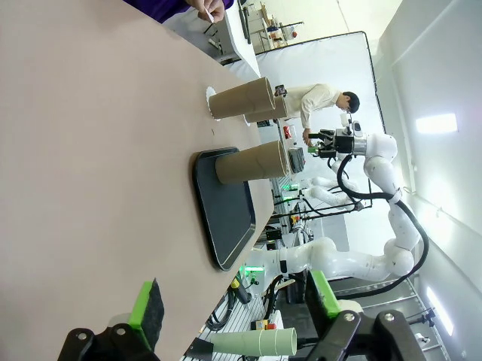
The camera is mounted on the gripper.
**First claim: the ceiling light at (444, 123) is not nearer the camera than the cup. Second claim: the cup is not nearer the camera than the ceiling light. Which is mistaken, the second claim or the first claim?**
the second claim

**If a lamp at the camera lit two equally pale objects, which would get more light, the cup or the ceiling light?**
the cup

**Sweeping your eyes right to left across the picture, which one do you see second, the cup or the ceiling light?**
the cup

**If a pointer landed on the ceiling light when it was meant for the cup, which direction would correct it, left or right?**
left

